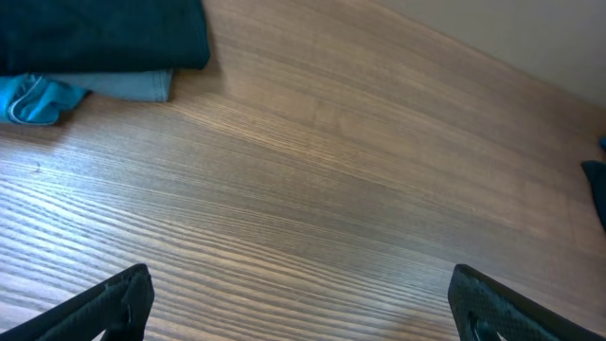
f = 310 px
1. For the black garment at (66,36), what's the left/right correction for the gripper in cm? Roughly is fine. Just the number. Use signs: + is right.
-20
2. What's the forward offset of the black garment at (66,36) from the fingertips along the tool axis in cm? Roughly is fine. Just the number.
21
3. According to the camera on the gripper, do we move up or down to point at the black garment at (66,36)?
up
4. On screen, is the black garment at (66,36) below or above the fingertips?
above
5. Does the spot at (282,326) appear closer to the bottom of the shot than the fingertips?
yes
